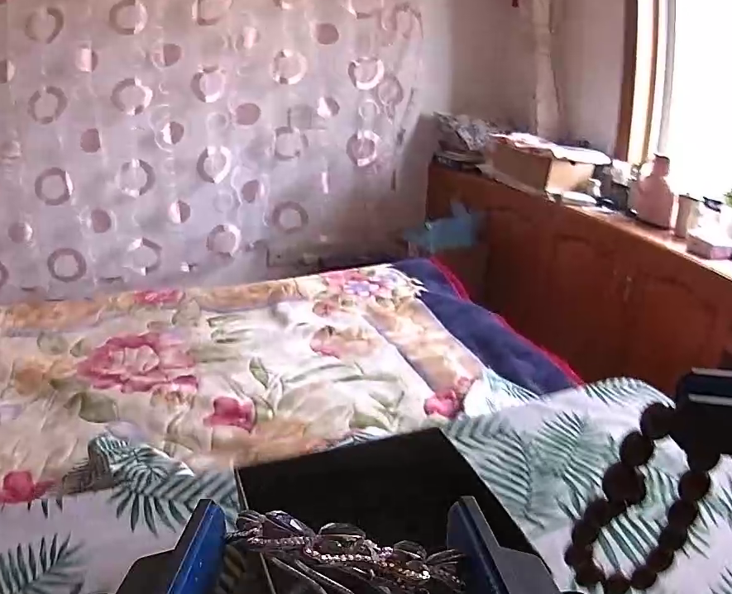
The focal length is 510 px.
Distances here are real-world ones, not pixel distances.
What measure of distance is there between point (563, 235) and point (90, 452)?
154.4 cm

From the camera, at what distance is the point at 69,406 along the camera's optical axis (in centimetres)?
83.4

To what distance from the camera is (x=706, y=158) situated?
5.181ft

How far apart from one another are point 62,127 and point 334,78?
1085mm

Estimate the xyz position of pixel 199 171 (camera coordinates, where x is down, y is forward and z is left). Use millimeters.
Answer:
(-515, 1905, 645)

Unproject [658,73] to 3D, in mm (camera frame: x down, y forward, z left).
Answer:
(-963, 1687, -1185)

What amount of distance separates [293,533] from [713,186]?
2.021 meters

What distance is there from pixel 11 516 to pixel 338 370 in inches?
30.88

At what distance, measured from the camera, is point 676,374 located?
1.279m

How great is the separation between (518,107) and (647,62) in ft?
2.138

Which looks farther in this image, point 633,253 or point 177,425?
point 633,253

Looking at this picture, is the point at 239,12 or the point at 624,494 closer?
the point at 624,494

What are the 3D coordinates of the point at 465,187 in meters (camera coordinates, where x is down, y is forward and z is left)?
(-0.471, 2.111, -0.420)

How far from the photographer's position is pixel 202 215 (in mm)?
1976

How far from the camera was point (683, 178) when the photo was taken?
60.15 inches

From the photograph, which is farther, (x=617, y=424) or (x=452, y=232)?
(x=452, y=232)

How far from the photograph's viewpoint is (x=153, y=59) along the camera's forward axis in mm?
1660

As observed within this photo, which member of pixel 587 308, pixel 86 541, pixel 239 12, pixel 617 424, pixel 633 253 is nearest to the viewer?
pixel 86 541

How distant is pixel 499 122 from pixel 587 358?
4.113ft

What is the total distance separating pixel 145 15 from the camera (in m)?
1.577

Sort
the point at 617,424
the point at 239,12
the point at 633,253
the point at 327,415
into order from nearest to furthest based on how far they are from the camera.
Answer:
the point at 617,424 < the point at 327,415 < the point at 633,253 < the point at 239,12

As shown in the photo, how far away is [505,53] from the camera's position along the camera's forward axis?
216.1 cm

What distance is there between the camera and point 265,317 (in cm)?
124.2
